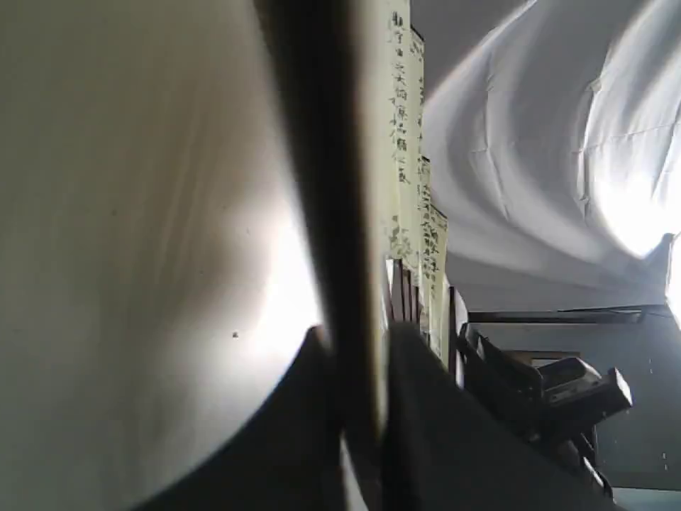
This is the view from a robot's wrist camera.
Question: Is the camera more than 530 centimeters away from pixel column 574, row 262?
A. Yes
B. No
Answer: B

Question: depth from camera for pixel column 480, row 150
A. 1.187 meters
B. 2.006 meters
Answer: B

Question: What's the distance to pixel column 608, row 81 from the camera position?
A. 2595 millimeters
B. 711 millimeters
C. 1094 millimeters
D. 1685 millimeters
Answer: D

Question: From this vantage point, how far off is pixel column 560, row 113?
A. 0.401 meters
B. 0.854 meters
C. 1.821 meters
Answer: C

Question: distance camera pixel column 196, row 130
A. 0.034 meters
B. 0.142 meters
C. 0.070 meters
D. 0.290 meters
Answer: D

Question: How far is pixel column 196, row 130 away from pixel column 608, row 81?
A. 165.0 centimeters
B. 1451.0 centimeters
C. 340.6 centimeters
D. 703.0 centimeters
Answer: A

